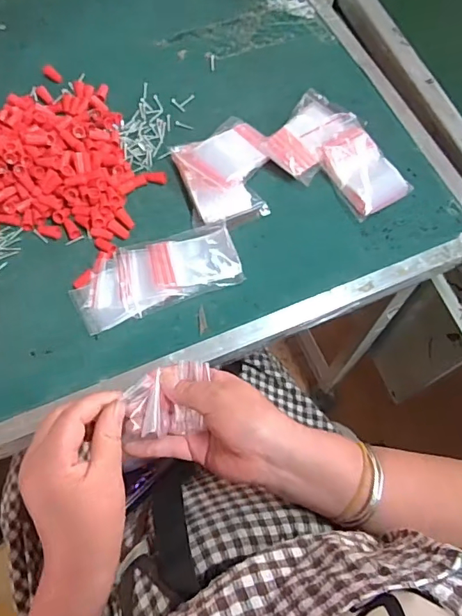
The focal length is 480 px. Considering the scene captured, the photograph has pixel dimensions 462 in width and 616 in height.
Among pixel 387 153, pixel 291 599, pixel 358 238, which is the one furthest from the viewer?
pixel 387 153

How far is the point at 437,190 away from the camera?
0.501m

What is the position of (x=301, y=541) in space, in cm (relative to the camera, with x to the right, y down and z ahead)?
(4.2, 13.9, 28.4)

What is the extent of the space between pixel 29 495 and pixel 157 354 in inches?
6.46

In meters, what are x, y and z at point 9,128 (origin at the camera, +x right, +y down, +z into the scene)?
(-0.243, -0.197, 0.524)

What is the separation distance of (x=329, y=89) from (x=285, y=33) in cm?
10.8

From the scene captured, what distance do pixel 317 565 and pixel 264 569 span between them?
30 mm

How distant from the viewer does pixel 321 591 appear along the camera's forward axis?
229mm

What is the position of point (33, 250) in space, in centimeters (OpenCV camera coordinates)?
(-20.2, -5.9, 48.9)

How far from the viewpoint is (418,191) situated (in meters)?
0.501

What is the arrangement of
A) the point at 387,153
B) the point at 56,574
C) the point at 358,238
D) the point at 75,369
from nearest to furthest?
the point at 56,574 → the point at 75,369 → the point at 358,238 → the point at 387,153

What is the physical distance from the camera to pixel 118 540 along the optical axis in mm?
317

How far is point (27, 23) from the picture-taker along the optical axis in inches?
24.52

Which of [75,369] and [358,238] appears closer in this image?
[75,369]

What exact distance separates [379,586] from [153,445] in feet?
0.662

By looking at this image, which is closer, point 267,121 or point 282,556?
point 282,556

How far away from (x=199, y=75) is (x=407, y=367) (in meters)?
0.549

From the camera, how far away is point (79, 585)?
30.4 cm

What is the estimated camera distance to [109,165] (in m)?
0.502

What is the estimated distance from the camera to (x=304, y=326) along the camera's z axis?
17.86 inches

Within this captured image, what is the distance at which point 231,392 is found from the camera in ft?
1.142

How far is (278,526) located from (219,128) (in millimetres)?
410
